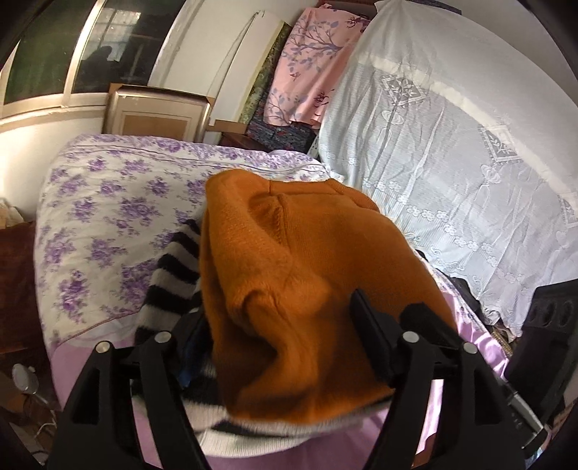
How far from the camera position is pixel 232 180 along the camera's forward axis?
0.155 m

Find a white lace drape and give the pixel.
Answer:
(452, 163)

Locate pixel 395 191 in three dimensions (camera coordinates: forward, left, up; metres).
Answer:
(0.756, -0.413, 0.173)

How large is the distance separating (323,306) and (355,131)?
884 mm

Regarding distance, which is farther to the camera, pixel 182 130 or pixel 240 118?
pixel 240 118

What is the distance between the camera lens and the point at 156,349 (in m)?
0.063

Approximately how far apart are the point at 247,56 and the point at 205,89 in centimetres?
33.2

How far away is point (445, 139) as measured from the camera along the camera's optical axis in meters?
0.587

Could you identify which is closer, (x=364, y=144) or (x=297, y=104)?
(x=364, y=144)

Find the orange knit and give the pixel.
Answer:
[289,275]

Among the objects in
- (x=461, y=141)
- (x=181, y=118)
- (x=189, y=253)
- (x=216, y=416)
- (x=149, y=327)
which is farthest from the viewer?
(x=181, y=118)

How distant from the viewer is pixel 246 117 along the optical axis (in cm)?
133.9

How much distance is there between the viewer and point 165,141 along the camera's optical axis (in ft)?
1.651

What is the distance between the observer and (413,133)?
2.163 feet

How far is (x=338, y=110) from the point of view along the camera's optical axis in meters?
0.836

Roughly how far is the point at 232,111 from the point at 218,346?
1493 millimetres

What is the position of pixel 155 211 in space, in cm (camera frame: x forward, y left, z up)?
(32.2, 21.8, 4.3)

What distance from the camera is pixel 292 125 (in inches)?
45.61

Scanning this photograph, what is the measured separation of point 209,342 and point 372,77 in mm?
995

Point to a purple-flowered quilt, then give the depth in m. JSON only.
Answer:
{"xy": [108, 217], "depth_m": 0.256}
